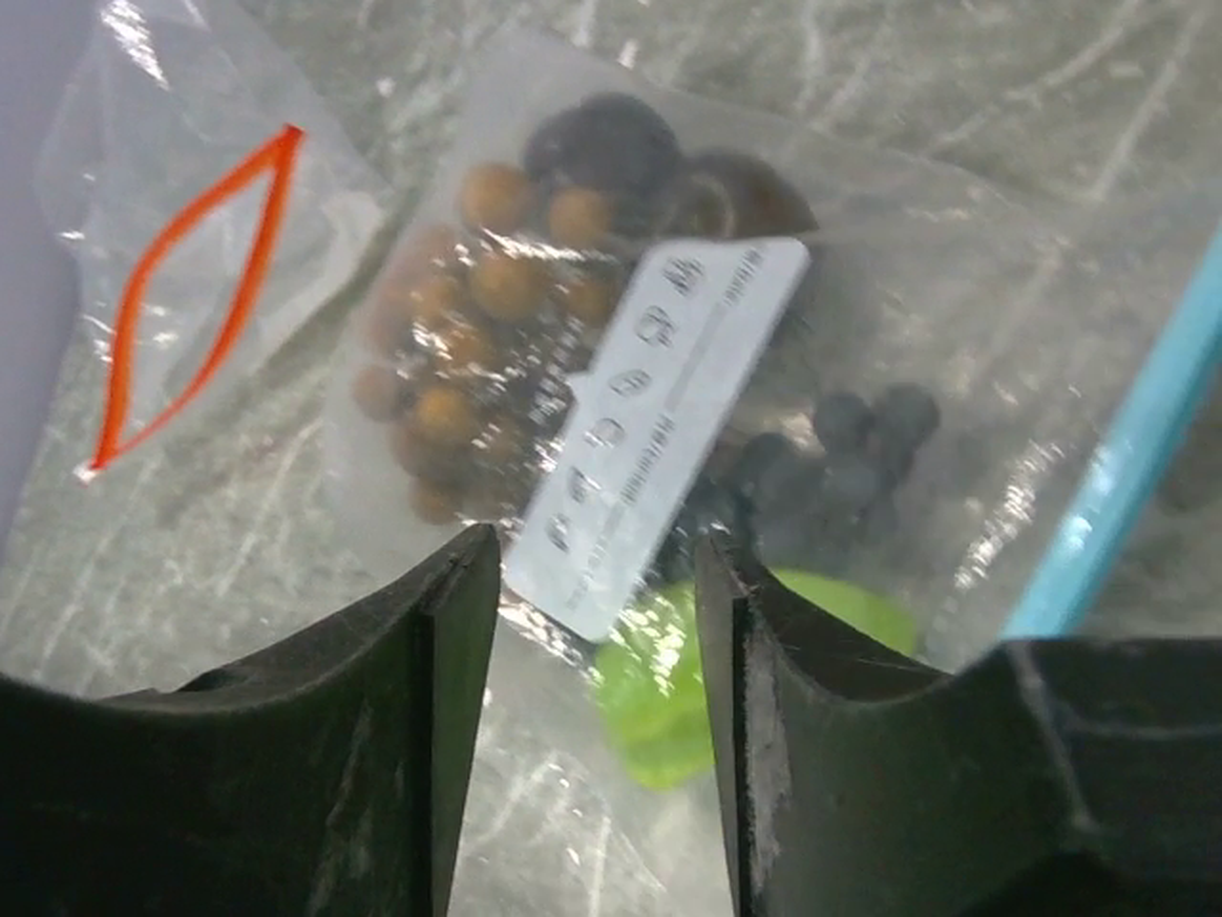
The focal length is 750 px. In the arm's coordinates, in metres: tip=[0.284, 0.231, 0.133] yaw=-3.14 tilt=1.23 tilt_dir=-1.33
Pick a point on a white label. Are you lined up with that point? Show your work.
White label: pixel (697, 314)
Where the gripper would land if lowered vertically: (814, 590)
Gap right in the picture ≈ 0.000 m
Gap up in the picture ≈ 0.067 m
Picture right, in the arm's axes = (cos(yaw), sin(yaw)) = (cos(-3.14), sin(-3.14)) = (-1.000, -0.002)
Picture up, in the arm's axes = (-sin(yaw), cos(yaw)) = (0.002, -1.000)
Move = gap right × picture right + gap up × picture up = 0.000 × (-1.000, -0.002) + 0.067 × (0.002, -1.000) = (0.000, -0.067) m
Target = tip + move = (0.284, 0.231) + (0.000, -0.067) = (0.284, 0.164) m
Length of the move = √(0.000² + (-0.067)²) = 0.067 m
Lined up (within 0.02 m)? 0.067 ≥ 0.02, so no
